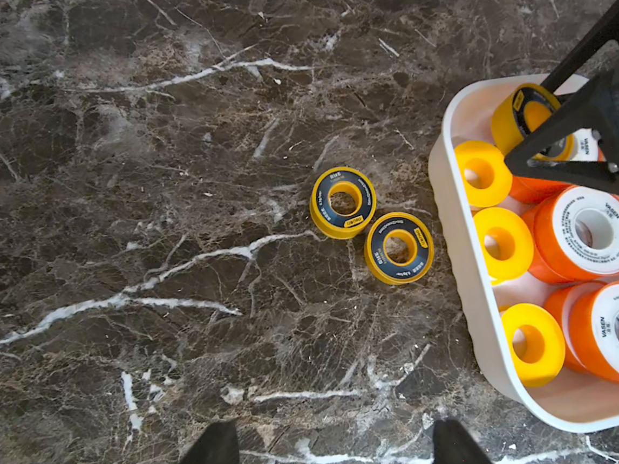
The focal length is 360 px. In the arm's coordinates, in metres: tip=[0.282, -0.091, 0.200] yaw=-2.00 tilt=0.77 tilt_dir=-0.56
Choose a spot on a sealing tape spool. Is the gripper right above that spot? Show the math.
Sealing tape spool: pixel (399, 227)
Where the gripper would land: (302, 378)
Error right in the image ≈ 0.078 m
Error up in the image ≈ 0.111 m
Image right, in the arm's axes = (cos(yaw), sin(yaw)) = (cos(-2.00), sin(-2.00)) = (-0.416, -0.909)
Image up, in the arm's axes = (-sin(yaw), cos(yaw)) = (0.909, -0.416)
Move = error right × image right + error up × image up = 0.078 × (-0.416, -0.909) + 0.111 × (0.909, -0.416) = (0.068, -0.117) m
Target = tip + move = (0.282, -0.091) + (0.068, -0.117) = (0.350, -0.208) m
Length of the move = √(0.068² + (-0.117)²) = 0.135 m
Lined up (within 0.02 m)? 0.135 ≥ 0.02, so no
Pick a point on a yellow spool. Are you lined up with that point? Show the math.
Yellow spool: pixel (525, 317)
Where the gripper would land: (302, 378)
Error right in the image ≈ 0.173 m
Error up in the image ≈ 0.043 m
Image right, in the arm's axes = (cos(yaw), sin(yaw)) = (cos(-2.00), sin(-2.00)) = (-0.416, -0.909)
Image up, in the arm's axes = (-sin(yaw), cos(yaw)) = (0.909, -0.416)
Move = error right × image right + error up × image up = 0.173 × (-0.416, -0.909) + 0.043 × (0.909, -0.416) = (-0.033, -0.175) m
Target = tip + move = (0.282, -0.091) + (-0.033, -0.175) = (0.249, -0.266) m
Length of the move = √((-0.033)² + (-0.175)²) = 0.178 m
Lined up (within 0.02 m)? 0.178 ≥ 0.02, so no
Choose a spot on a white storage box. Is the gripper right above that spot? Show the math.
White storage box: pixel (583, 404)
Where the gripper would land: (302, 378)
Error right in the image ≈ 0.202 m
Error up in the image ≈ -0.016 m
Image right, in the arm's axes = (cos(yaw), sin(yaw)) = (cos(-2.00), sin(-2.00)) = (-0.416, -0.909)
Image up, in the arm's axes = (-sin(yaw), cos(yaw)) = (0.909, -0.416)
Move = error right × image right + error up × image up = 0.202 × (-0.416, -0.909) + (-0.016) × (0.909, -0.416) = (-0.099, -0.177) m
Target = tip + move = (0.282, -0.091) + (-0.099, -0.177) = (0.183, -0.268) m
Length of the move = √((-0.099)² + (-0.177)²) = 0.203 m
Lined up (within 0.02 m)? 0.203 ≥ 0.02, so no
